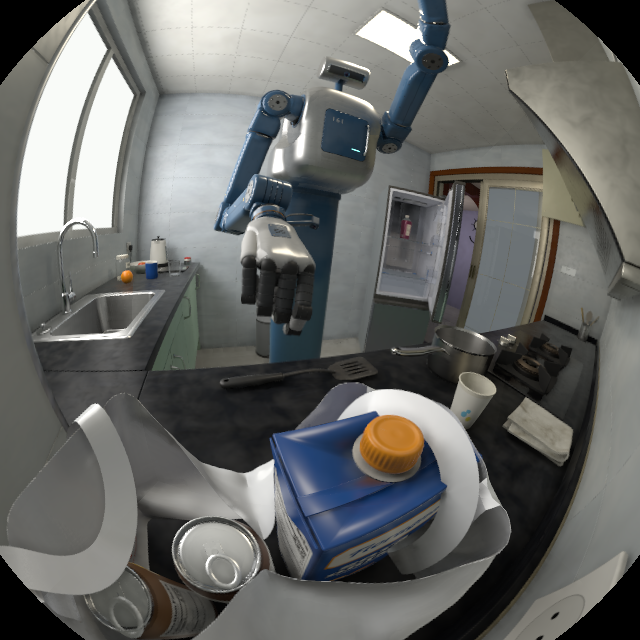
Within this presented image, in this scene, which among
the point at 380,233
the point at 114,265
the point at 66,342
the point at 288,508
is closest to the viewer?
the point at 288,508

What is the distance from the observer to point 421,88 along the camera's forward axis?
0.480m

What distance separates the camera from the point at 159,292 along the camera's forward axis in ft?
3.001

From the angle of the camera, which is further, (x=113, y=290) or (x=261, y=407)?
(x=113, y=290)

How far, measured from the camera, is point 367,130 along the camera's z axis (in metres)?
0.670

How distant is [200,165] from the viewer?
1.522 m

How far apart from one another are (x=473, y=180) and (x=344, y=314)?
2.127 m

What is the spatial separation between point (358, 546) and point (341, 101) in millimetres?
1037

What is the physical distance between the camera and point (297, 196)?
0.922 metres

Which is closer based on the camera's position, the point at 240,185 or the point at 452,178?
the point at 240,185

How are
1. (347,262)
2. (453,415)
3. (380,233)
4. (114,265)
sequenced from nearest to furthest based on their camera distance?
1. (453,415)
2. (114,265)
3. (380,233)
4. (347,262)

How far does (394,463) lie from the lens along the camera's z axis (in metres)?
0.077

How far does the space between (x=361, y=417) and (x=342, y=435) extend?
0.017 meters

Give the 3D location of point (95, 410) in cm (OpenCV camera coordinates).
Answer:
(-11.1, 4.5, 7.5)

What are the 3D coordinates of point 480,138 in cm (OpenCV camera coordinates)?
(156.7, -177.2, 147.7)

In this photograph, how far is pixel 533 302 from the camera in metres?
1.495

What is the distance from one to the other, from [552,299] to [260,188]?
222.8cm

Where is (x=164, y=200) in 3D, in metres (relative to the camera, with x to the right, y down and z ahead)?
(-1.283, -0.986, 1.511)

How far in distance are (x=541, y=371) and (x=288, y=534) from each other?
2.452 ft

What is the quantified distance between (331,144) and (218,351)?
197.7 cm

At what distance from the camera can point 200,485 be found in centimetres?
18.0

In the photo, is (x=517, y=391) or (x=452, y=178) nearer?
(x=517, y=391)

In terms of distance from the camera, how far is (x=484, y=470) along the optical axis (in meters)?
0.079
